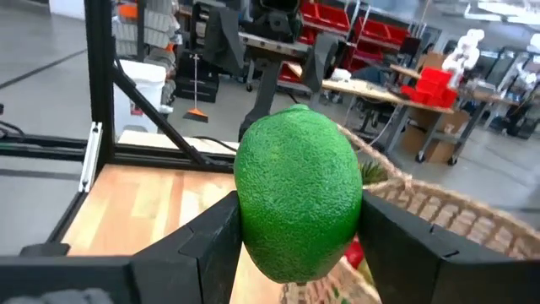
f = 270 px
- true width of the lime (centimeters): 4
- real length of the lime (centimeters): 6
